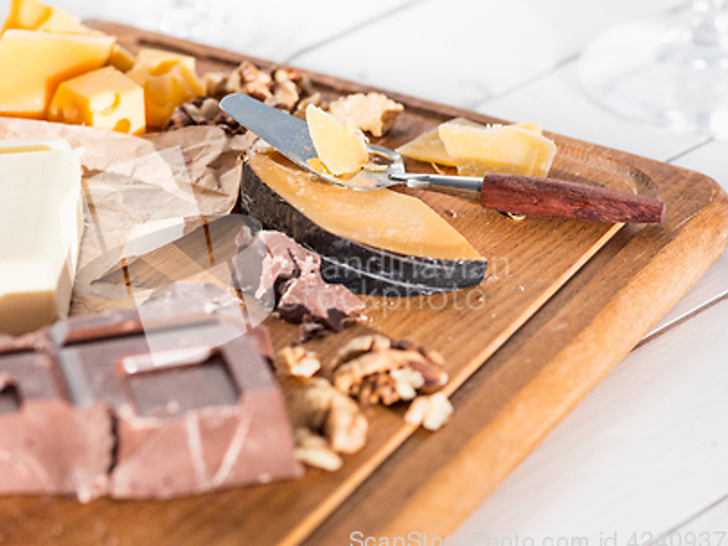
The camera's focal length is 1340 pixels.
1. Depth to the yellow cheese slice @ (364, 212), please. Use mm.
469 millimeters
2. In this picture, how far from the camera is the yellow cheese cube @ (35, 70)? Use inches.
21.2 inches
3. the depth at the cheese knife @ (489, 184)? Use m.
0.482 meters
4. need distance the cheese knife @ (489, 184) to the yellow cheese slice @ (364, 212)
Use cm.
4.9 centimeters
